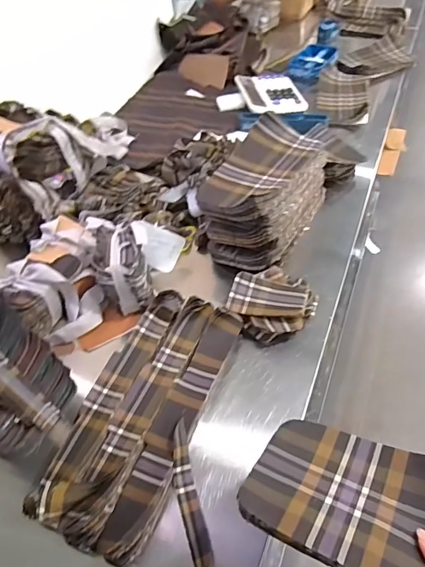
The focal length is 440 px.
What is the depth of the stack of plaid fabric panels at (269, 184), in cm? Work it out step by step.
Edges: (323, 128), (211, 258)
Real span ~ 32.0 cm
Apparent span = sqrt((323 - 211)**2 + (258 - 128)**2) = 172 px
Depth = focal length * real span / apparent span = 440 * 32.0 / 172 = 81.9 cm
